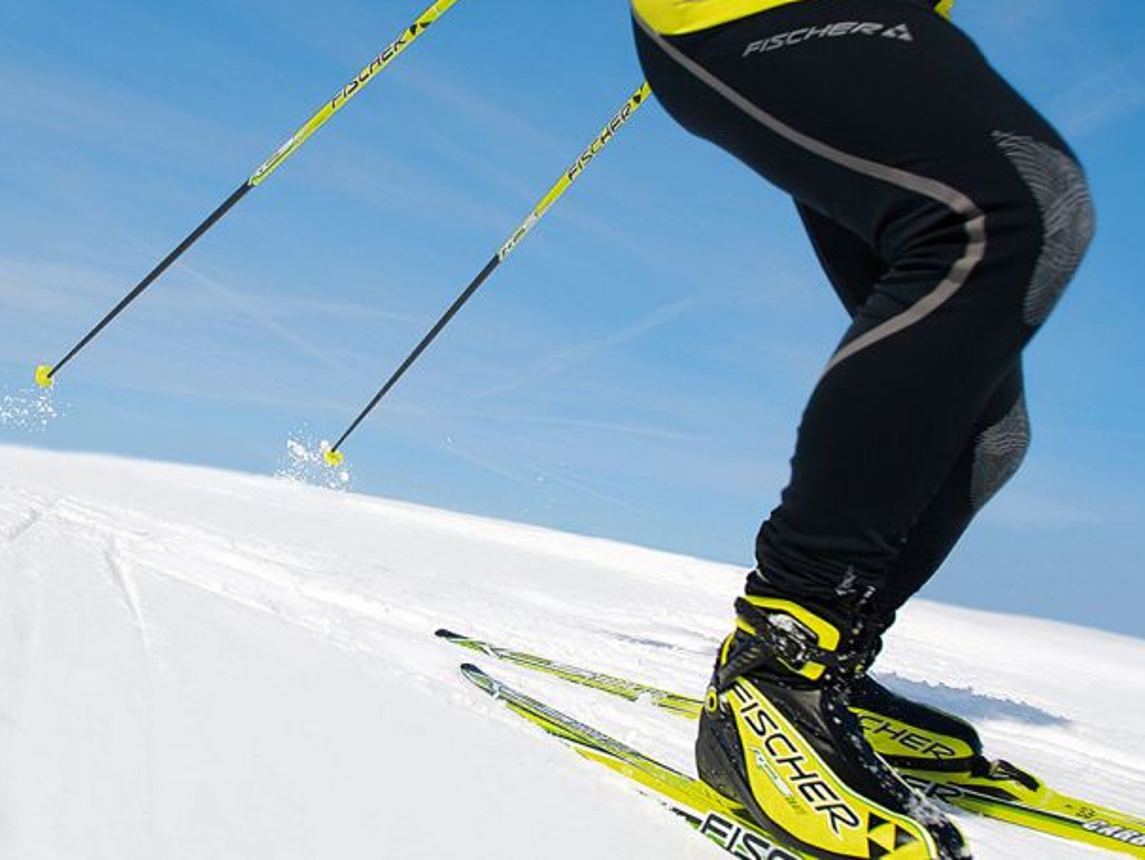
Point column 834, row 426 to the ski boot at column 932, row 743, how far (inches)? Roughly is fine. About 25 in.
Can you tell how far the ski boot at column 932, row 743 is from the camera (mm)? About 1504 mm.
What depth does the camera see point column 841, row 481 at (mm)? About 1080 mm.
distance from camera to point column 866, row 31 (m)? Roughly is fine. About 1.13 m.
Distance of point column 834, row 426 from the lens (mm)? About 1083 mm.
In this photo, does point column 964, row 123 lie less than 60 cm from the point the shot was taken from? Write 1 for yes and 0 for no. 0
